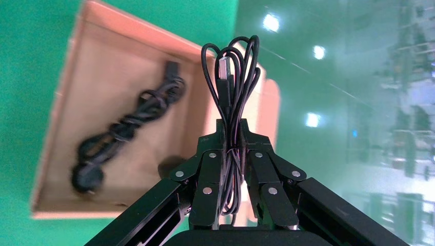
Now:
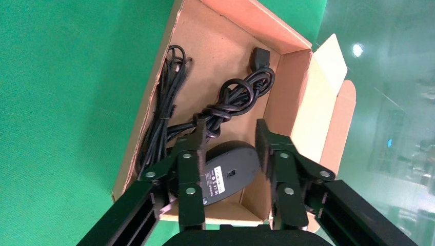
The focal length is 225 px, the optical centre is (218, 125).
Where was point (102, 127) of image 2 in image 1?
[19, 144]
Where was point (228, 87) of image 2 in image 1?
[142, 97]
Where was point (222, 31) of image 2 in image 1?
[131, 50]
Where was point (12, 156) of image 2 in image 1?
out of view
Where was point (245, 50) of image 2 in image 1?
[157, 64]
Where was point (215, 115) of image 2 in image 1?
[129, 123]
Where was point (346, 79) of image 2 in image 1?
[267, 78]
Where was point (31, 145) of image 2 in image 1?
out of view
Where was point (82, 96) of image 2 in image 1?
out of view
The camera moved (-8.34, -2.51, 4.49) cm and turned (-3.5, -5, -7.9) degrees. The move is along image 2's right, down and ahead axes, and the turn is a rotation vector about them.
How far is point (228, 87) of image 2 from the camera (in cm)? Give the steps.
In image 1: (142, 97)
Lens distortion: small
With the camera's turn undone = (142, 97) rotated by (3.5, 5, 7.9) degrees = (168, 75)
Disparity in x = 168 - 228 = -60 px
Pixels from centre = 168 - 218 = -50 px
Depth = (focal length * move right - pixels from centre * move ahead) / disparity = (225 * (-8.34) - (-50) * 4.49) / (-60) = (-1876.5 - (-224.5)) / (-60) = -1652 / (-60) = 27.5 cm
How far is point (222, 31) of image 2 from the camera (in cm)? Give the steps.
In image 1: (131, 50)
Lens distortion: small
With the camera's turn undone = (131, 50) rotated by (3.5, 5, 7.9) degrees = (163, 27)
Disparity in x = 163 - 222 = -59 px
Pixels from centre = 163 - 218 = -55 px
Depth = (focal length * move right - pixels from centre * move ahead) / disparity = (225 * (-8.34) - (-55) * 4.49) / (-59) = (-1876.5 - (-246.95)) / (-59) = -1629.55 / (-59) = 27.6 cm
